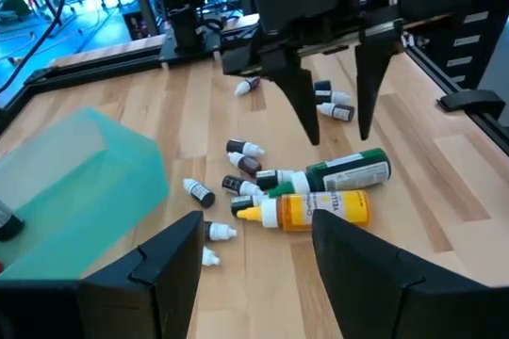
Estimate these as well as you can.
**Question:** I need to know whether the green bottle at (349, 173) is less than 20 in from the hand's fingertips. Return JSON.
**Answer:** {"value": true}

